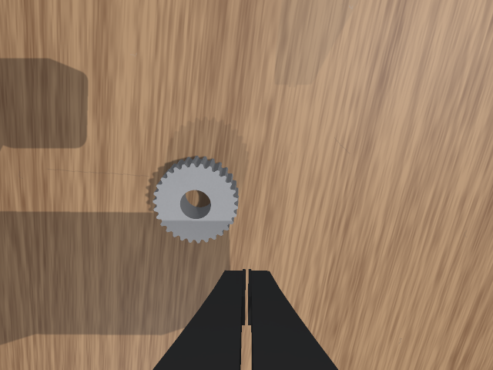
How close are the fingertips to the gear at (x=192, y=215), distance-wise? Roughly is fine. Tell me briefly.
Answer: I'd put it at 5 cm.
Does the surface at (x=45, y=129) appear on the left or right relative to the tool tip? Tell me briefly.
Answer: Left, judging by the image.
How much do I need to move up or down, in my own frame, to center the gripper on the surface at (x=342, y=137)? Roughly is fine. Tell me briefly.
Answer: Estimate: 4 cm up.
